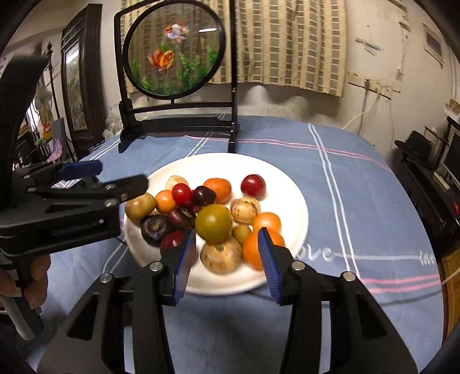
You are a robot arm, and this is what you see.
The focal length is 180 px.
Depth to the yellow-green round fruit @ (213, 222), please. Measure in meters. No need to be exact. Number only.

0.17

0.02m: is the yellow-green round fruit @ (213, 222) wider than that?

Yes.

